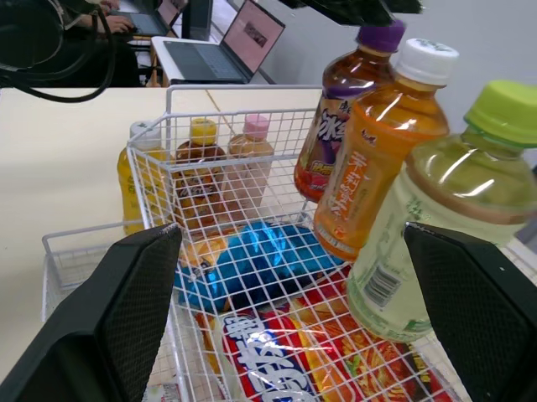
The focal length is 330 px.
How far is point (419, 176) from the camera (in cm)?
15.6
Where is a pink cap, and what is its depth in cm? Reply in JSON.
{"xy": [256, 125], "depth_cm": 37.8}
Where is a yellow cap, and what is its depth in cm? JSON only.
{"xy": [504, 110], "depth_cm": 13.0}
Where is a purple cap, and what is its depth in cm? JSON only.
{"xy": [379, 38], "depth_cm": 21.7}
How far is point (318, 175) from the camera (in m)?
0.278
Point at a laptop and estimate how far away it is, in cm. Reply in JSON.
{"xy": [230, 62], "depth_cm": 120.3}
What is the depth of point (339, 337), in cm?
27.5
